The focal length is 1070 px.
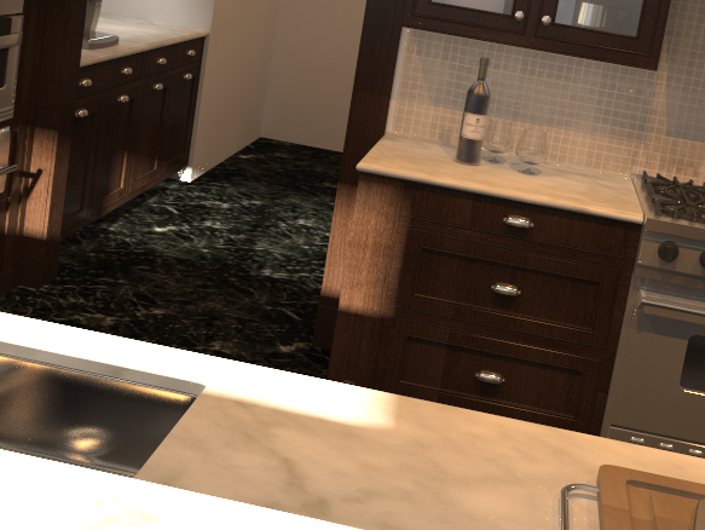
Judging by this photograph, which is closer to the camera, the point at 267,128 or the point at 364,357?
the point at 364,357

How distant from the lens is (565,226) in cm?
344

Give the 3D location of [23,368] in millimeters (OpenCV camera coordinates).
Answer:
(-547, 166, 1877)

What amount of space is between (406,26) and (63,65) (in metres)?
1.46

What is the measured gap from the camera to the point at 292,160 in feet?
24.0

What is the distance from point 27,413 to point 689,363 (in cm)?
228

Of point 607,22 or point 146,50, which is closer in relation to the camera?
point 607,22

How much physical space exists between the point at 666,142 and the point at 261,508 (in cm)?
311

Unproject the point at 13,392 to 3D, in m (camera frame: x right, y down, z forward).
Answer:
(-0.57, 0.21, 1.89)

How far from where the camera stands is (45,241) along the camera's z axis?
14.6ft

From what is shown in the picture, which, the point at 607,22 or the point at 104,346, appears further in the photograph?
the point at 607,22

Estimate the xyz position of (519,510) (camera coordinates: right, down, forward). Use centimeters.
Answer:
(24, 34, 157)

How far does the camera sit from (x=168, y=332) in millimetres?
4294

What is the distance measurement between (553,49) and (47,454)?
90.5 inches

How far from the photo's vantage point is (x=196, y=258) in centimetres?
514

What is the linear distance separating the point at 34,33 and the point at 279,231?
76.9 inches

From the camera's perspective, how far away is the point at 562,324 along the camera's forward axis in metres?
3.53

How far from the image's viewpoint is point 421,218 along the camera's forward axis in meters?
3.52

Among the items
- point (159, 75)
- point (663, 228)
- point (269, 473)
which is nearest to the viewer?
point (269, 473)

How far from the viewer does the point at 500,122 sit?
12.2 feet

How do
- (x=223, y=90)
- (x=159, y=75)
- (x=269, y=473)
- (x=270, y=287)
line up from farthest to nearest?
1. (x=223, y=90)
2. (x=159, y=75)
3. (x=270, y=287)
4. (x=269, y=473)

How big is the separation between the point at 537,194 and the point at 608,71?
73cm

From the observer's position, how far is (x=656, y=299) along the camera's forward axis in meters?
3.43
